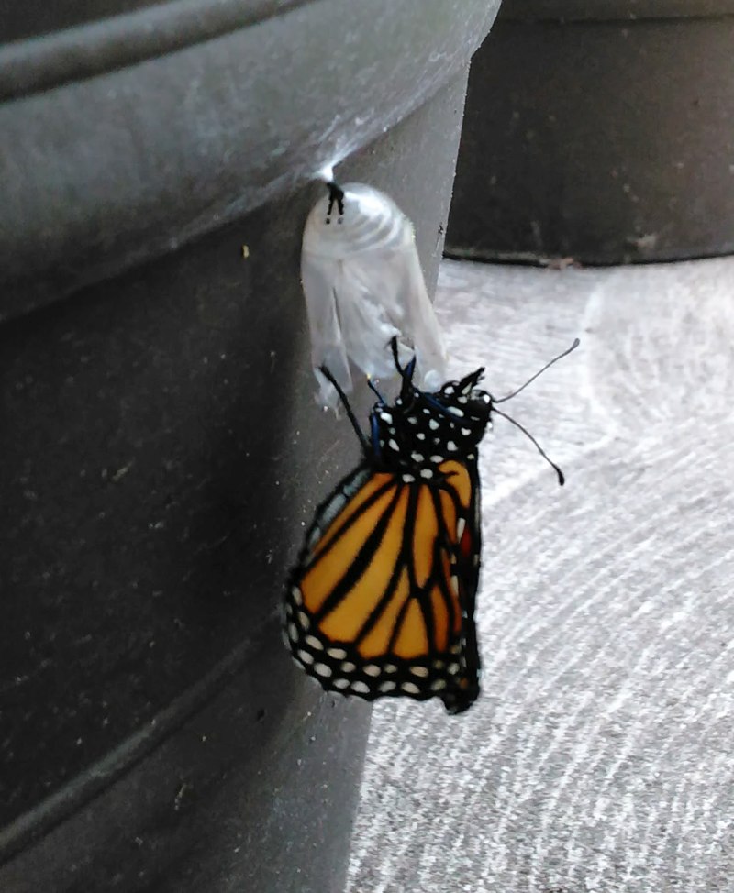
> How wide do my fingers need to spread to hold the monarch butterfly located at [399, 551]? Give it in centimeters.
Approximately 2.3 cm
> Judging by the image, how wide do you think the transparent pupal shell located at [367, 292] is? Give it in centimeters.
Approximately 1.4 cm
> Give me the depth of the monarch butterfly located at [399, 551]. Give it in centimeters.
Approximately 21.0 cm
